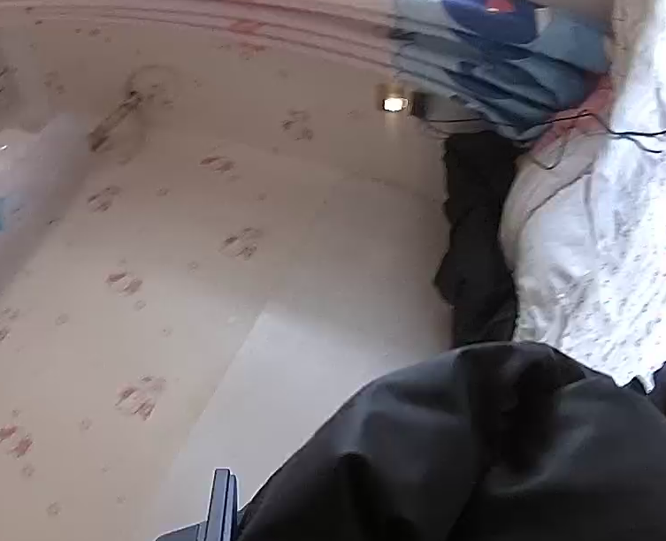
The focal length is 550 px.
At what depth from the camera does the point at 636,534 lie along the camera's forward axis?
6.3 centimetres

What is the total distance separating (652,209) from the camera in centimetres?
74.3

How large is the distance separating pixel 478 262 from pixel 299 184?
2.318ft

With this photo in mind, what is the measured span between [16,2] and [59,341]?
111.5cm

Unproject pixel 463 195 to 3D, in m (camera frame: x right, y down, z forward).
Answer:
(0.334, -0.194, 1.348)

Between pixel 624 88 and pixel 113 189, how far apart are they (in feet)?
4.974

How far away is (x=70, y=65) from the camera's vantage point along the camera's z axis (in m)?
1.814

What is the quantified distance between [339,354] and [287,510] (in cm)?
128.1

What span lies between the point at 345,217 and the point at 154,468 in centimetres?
90.6

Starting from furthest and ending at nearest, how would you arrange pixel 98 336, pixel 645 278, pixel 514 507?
pixel 98 336, pixel 645 278, pixel 514 507

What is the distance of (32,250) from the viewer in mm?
1530

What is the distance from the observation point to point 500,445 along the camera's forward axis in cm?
8.1

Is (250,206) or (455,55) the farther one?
(250,206)

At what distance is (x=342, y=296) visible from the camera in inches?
57.26

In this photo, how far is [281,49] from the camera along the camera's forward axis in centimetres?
127.5

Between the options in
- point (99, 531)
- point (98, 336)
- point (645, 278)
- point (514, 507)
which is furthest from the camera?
point (98, 336)

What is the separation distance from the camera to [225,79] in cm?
166.9

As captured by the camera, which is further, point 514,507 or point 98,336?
point 98,336

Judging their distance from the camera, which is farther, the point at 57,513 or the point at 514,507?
the point at 57,513

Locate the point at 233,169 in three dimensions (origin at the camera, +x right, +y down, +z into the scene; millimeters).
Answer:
(-321, -339, 1753)

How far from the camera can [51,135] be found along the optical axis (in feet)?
5.065

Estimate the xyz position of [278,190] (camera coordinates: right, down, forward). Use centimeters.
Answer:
(-16.8, -25.4, 169.5)

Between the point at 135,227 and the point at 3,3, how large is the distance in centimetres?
92.1
